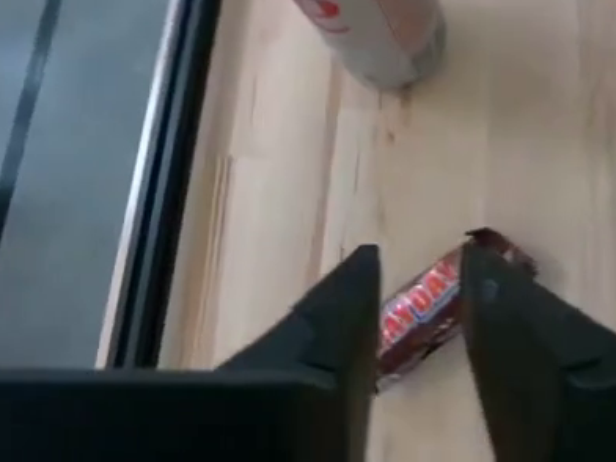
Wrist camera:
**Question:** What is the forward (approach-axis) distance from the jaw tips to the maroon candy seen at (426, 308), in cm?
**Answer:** Roughly 11.0 cm.

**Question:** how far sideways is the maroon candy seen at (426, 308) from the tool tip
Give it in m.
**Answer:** Something like 0.012 m right.

